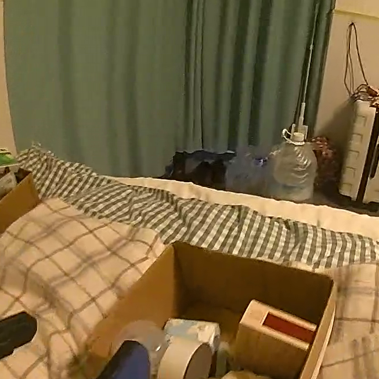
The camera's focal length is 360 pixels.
**Question:** For this photo, is the point at x=13, y=206 or the point at x=174, y=367 closer to the camera?
**Answer:** the point at x=174, y=367

**Question:** What depth does the camera see the point at x=271, y=168 at?
**Answer:** roughly 188.1 centimetres

**Question:** How far into the scene is the point at x=229, y=179, counting from the camera?
**Answer:** roughly 212.5 centimetres

